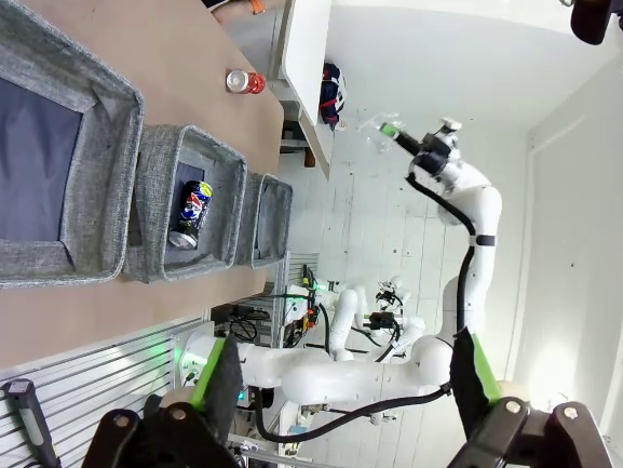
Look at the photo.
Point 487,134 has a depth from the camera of 3.40 metres.
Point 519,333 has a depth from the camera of 3.18 metres.
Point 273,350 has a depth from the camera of 1.02 metres.
